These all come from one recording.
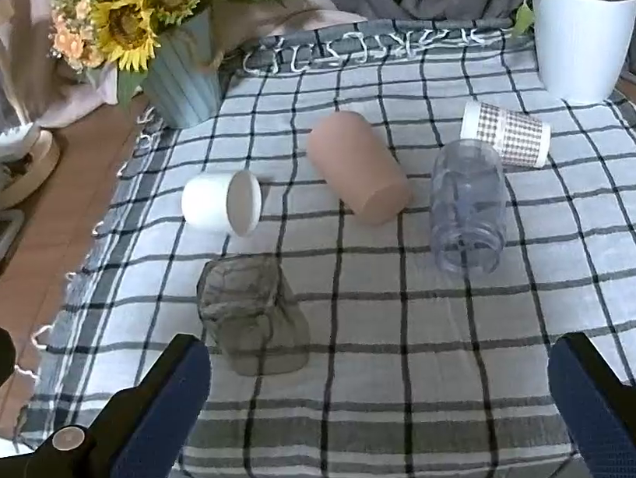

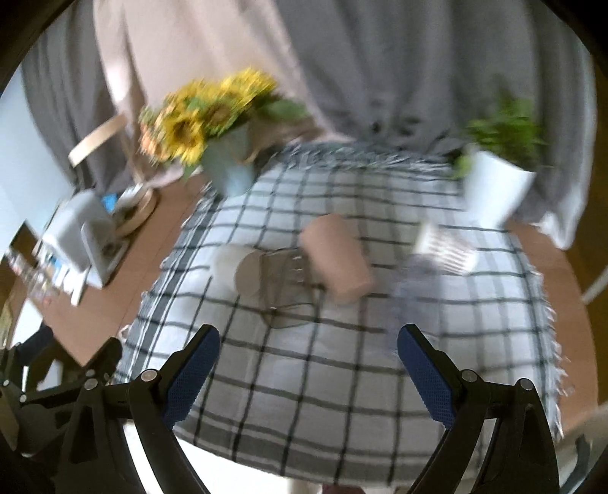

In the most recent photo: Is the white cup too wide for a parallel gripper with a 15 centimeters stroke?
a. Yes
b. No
b
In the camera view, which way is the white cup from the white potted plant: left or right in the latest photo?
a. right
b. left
b
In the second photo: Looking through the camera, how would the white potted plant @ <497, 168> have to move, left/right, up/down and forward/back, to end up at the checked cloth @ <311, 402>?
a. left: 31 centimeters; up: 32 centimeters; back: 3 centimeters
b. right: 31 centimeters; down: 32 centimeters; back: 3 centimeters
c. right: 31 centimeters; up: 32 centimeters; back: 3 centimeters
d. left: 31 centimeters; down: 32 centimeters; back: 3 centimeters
d
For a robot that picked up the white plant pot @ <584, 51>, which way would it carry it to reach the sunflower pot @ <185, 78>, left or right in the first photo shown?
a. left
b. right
a
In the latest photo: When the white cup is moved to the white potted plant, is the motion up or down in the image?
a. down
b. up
b
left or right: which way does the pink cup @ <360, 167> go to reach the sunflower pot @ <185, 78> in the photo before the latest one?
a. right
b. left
b
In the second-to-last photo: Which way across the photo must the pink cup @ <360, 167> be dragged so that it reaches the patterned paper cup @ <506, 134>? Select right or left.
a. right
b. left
a
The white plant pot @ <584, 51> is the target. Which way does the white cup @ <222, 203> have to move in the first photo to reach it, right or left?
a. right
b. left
a
